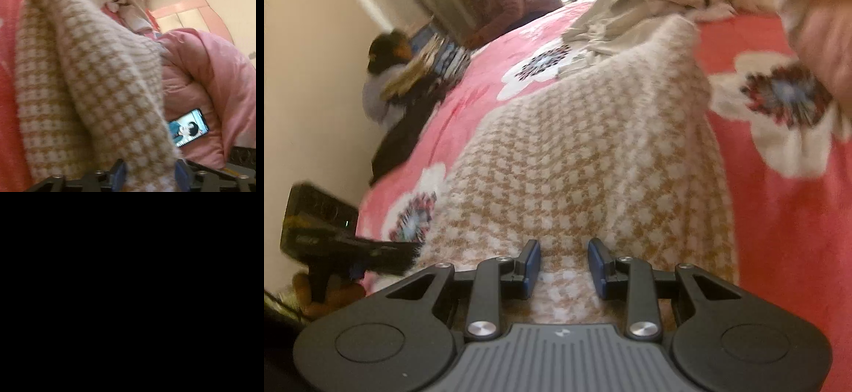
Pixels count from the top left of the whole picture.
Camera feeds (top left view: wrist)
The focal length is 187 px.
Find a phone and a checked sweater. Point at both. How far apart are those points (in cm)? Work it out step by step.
Phone: pixel (188, 130), depth ≈ 48.4 cm
Checked sweater: pixel (88, 89), depth ≈ 13.3 cm
Offset in the image plane ≈ 15.7 cm
Depth offset = 48.4 - 13.3 = 35.1 cm
Straight-line distance = √(offset in the image plane² + depth offset²) = √(15.7² + 35.1²) = 38.5 cm
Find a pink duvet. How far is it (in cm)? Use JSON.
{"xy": [232, 89], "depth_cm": 43.7}
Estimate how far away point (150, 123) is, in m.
0.141
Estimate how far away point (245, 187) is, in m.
0.078
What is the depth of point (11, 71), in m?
0.136
